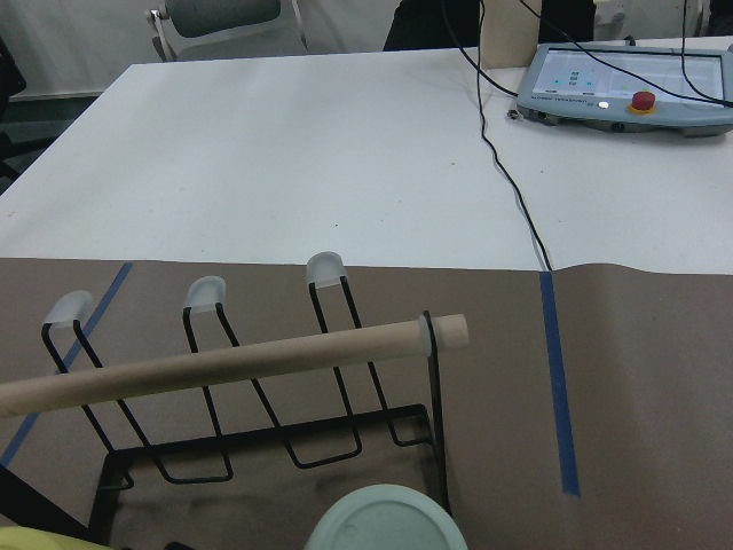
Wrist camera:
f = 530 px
From the camera's viewpoint, the farther of point column 638, row 150 and point column 38, row 166 is point column 38, row 166.
Point column 638, row 150 and point column 112, row 290 are 68.8cm apart.
Comparing point column 112, row 290 with point column 120, row 243, the nearer to the camera is point column 112, row 290.
Relative to the camera, point column 336, row 434 sits at a depth of 37.8cm.
Relative to the camera, point column 557, row 379 sits at a depth of 39.0cm.
The distance from point column 336, row 434 to point column 120, row 243 is 50.3cm.
The depth of point column 640, row 340 is 40.4cm.
